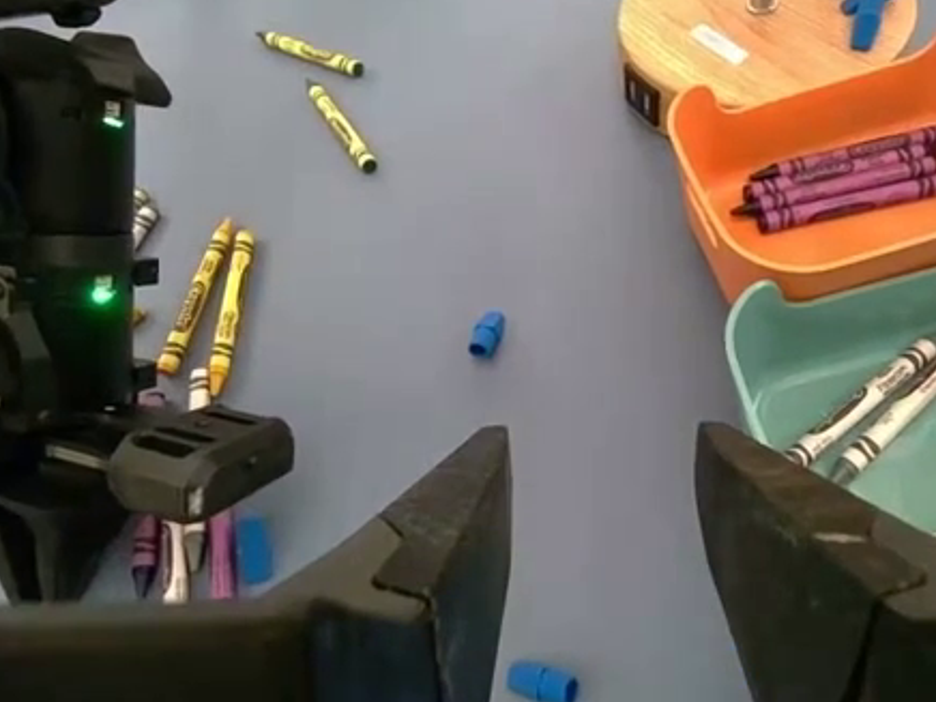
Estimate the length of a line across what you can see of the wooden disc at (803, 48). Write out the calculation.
Physical span ≈ 12.8 cm
Edge pixels: (619, 48), (904, 48)
Apparent span = 904 - 619 = 285 px
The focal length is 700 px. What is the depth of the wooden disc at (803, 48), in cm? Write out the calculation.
Distance = focal length · physical span / apparent span = 700 · 12.8 / 285 = 31.4 cm
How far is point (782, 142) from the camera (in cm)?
31.4
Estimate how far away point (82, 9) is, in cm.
21.1
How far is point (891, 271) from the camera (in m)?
0.239
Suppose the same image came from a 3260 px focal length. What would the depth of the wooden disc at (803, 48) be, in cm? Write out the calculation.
Distance = focal length · physical span / apparent span = 3260 · 12.8 / 285 = 146.4 cm
